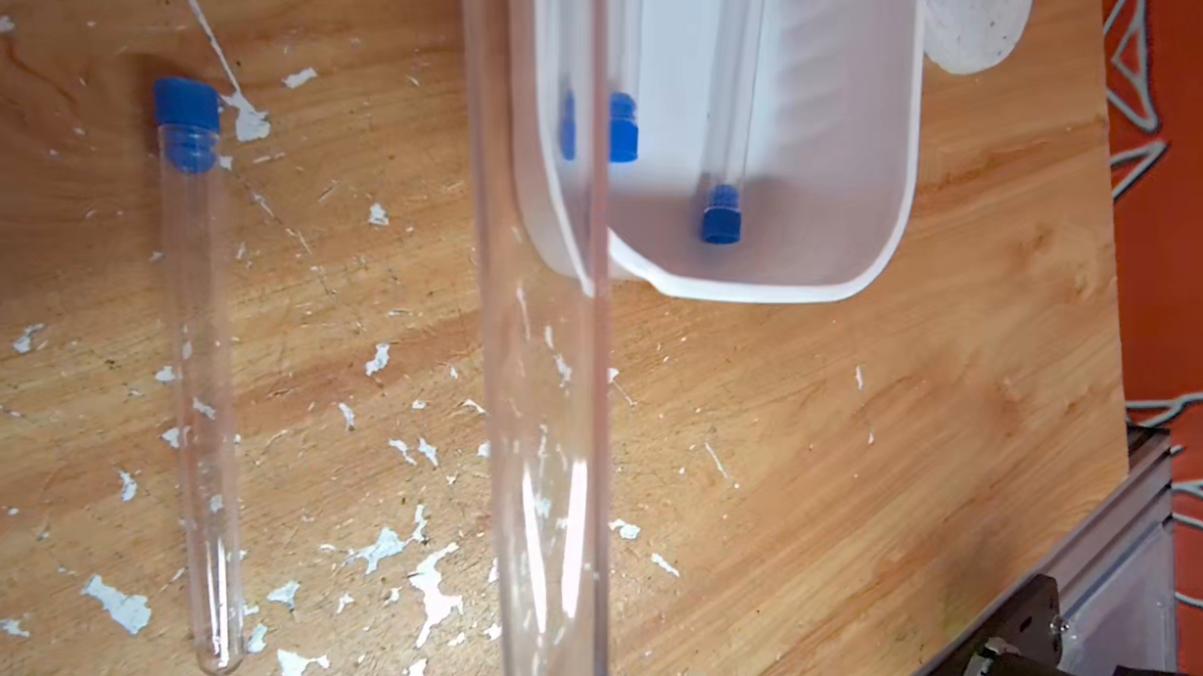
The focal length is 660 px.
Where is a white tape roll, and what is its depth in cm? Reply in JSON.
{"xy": [976, 11], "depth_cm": 35.7}
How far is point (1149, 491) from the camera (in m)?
0.56
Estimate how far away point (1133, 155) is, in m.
0.52
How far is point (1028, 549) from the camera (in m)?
0.46
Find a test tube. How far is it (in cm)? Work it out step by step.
Location: (186, 101)
Edge pixels: (183, 79), (210, 673)
Span in pixels = sqrt((210 - 183)**2 + (673 - 79)**2) = 595 px
Real span ~ 16.3 cm
Distance = focal length * real span / span in pixels = 660 * 16.3 / 595 = 18.1 cm
